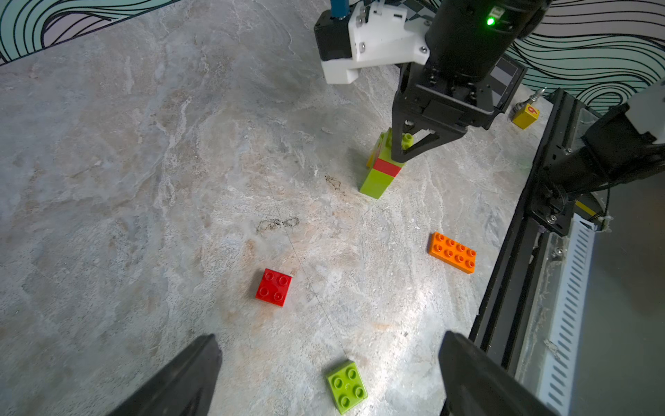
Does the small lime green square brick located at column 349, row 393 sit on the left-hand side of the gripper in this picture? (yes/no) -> No.
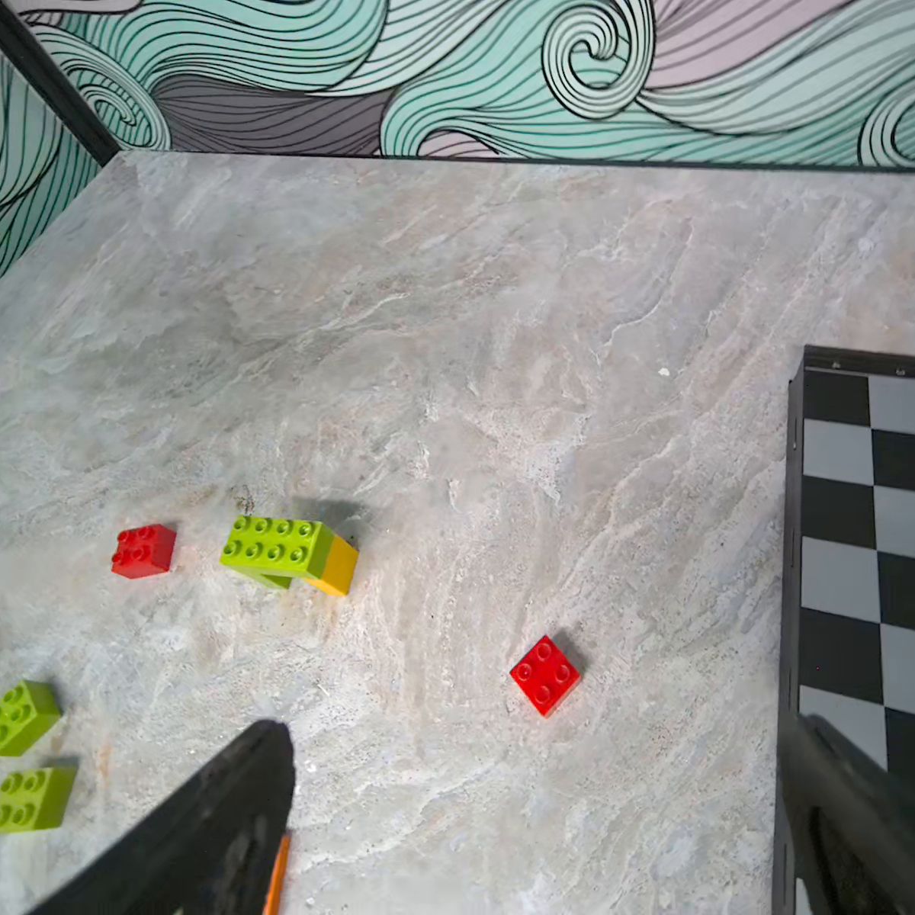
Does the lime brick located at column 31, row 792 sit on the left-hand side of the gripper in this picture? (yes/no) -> Yes.
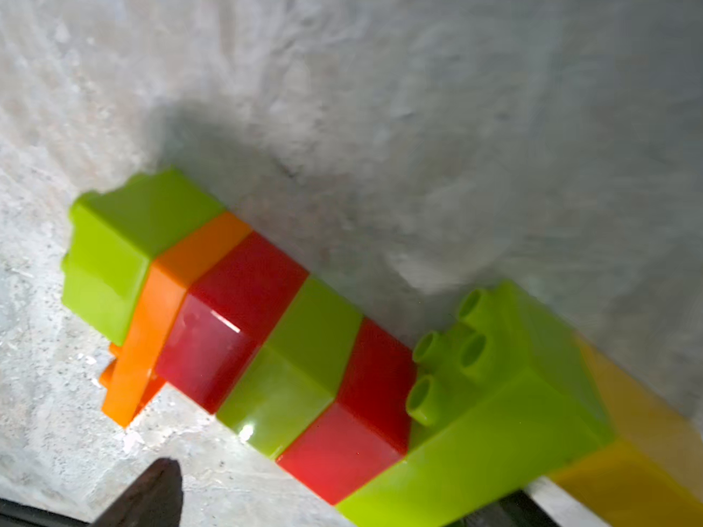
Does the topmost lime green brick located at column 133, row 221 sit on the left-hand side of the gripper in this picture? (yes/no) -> Yes.
